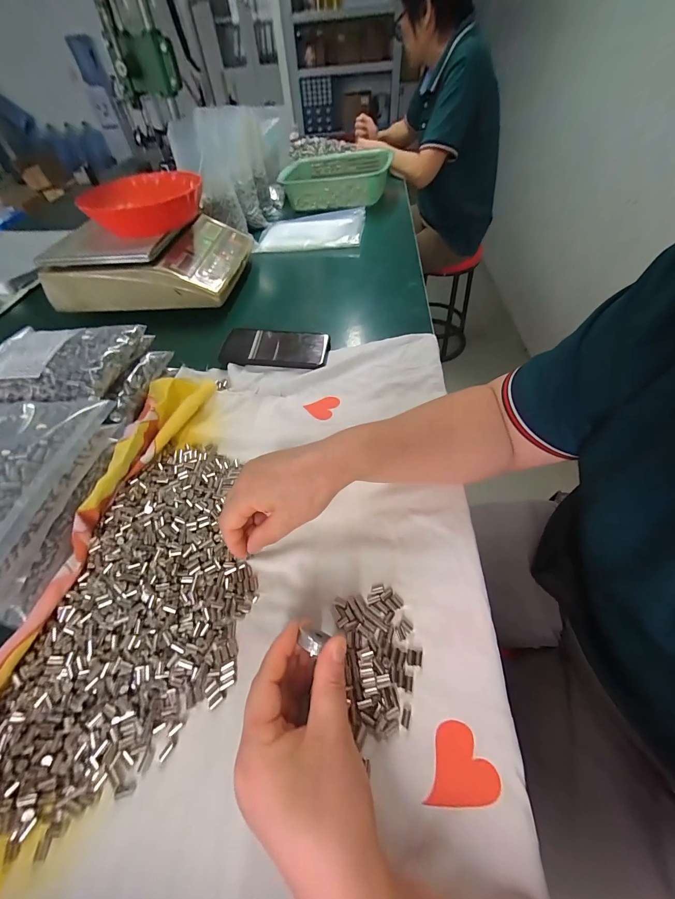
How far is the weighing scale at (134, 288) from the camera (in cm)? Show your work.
Opposite edges: (52, 306), (254, 240)
Actual size across the line of sight ≈ 42.9 cm
Apparent size = √((254 − 52)² + (306 − 240)²) = 213 px
Focal length ≈ 320 px
Depth = focal length × actual size ÷ apparent size = 320 × 42.9 ÷ 213 = 64.5 cm
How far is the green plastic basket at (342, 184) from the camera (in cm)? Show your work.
Opposite edges: (277, 180), (390, 170)
Actual size across the line of sight ≈ 32.8 cm
Apparent size = √((390 − 277)² + (180 − 170)²) = 113 px
Depth = focal length × actual size ÷ apparent size = 320 × 32.8 ÷ 113 = 92.9 cm
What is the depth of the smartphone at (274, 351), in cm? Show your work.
Opposite edges: (222, 348), (329, 350)
Actual size across the line of sight ≈ 16.6 cm
Apparent size = √((329 − 222)² + (350 − 348)²) = 107 px
Depth = focal length × actual size ÷ apparent size = 320 × 16.6 ÷ 107 = 49.6 cm
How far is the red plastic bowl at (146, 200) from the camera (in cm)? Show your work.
Opposite edges: (74, 202), (202, 187)
Actual size across the line of sight ≈ 24.5 cm
Apparent size = √((202 − 74)² + (202 − 187)²) = 129 px
Depth = focal length × actual size ÷ apparent size = 320 × 24.5 ÷ 129 = 60.8 cm
